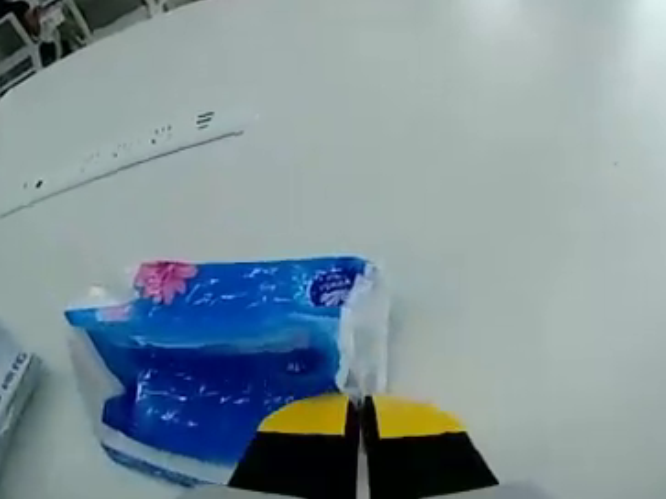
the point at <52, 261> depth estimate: 233 mm
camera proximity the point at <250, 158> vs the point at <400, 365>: the point at <400, 365>
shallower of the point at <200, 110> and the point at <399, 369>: the point at <399, 369>
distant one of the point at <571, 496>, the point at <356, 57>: the point at <356, 57>
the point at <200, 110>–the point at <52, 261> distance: 182 mm
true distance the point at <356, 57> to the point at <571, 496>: 365 mm
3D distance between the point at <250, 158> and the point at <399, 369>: 176 mm
